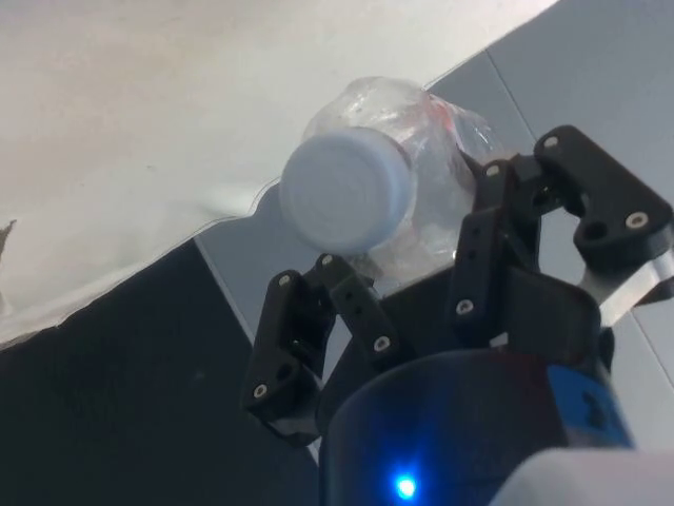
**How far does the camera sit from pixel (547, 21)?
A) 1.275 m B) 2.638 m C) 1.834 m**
A) 1.275 m

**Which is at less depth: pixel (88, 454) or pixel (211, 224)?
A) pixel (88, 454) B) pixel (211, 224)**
B) pixel (211, 224)

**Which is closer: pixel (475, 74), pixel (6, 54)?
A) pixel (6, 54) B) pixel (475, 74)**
A) pixel (6, 54)

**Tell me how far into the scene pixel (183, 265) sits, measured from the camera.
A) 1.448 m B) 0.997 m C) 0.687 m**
A) 1.448 m

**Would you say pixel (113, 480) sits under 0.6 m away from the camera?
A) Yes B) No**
B) No

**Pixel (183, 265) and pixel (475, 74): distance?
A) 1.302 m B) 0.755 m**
B) 0.755 m

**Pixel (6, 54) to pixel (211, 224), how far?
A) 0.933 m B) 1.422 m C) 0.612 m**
C) 0.612 m

